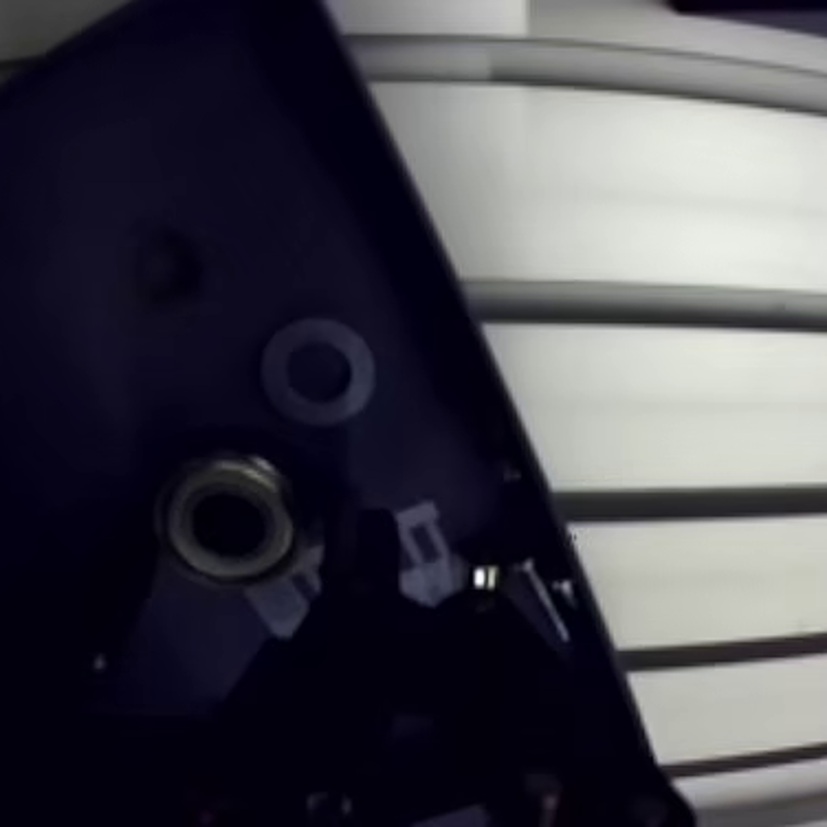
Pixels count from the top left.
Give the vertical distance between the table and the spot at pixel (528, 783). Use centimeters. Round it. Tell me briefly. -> It's 10 centimeters up.
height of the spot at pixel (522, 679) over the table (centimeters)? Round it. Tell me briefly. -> Its height is 8 centimeters.
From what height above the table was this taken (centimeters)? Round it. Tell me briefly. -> The camera is at 17 centimeters.
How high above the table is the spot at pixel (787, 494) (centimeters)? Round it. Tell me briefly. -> Its height is 0 centimeters.
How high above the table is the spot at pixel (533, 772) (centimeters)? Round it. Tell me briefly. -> Its height is 10 centimeters.
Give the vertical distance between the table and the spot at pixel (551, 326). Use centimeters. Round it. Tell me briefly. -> Its height is 0 centimeters.
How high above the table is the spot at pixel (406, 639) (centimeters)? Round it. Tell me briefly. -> Its height is 7 centimeters.
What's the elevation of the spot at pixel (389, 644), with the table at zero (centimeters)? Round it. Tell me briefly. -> Its height is 7 centimeters.
